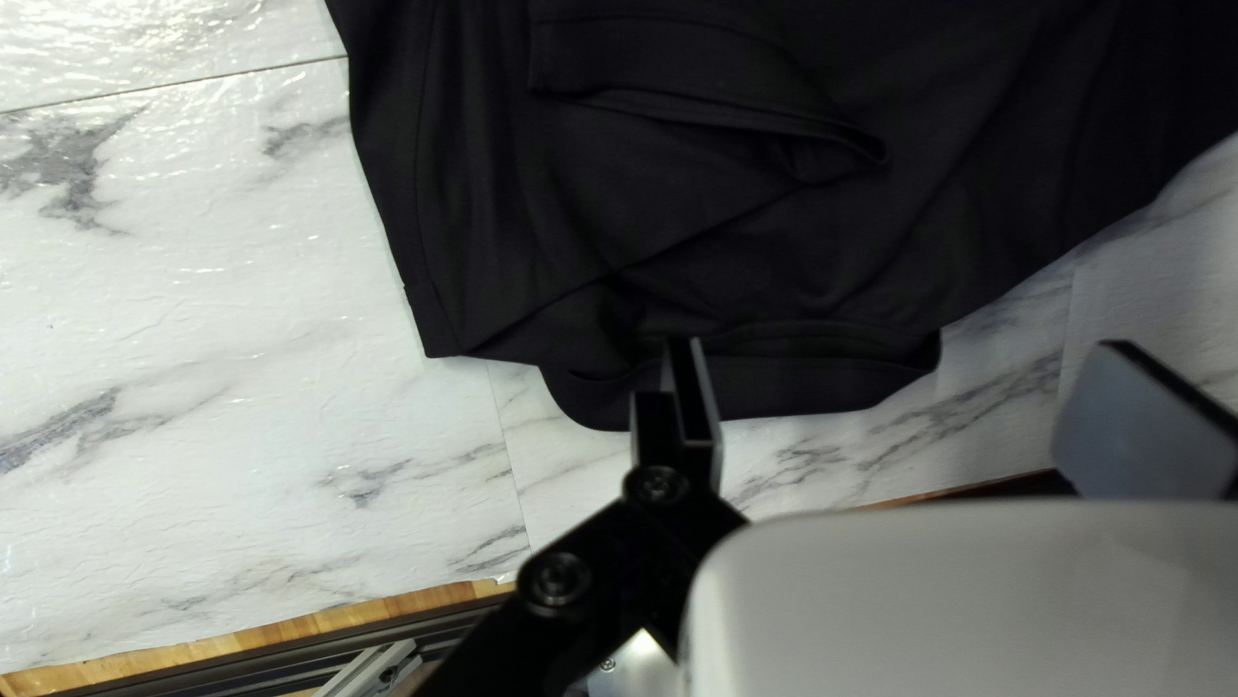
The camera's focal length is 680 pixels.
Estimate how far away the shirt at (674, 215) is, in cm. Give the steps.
Real size: about 35.1 cm
Endpoints: (380, 215), (1125, 215)
Apparent size = 1125 - 380 = 745 px
Distance = focal length * real size / apparent size = 680 * 35.1 / 745 = 32.0 cm
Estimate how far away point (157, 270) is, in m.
0.297
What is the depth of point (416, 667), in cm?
38.2
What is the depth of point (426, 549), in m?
0.370
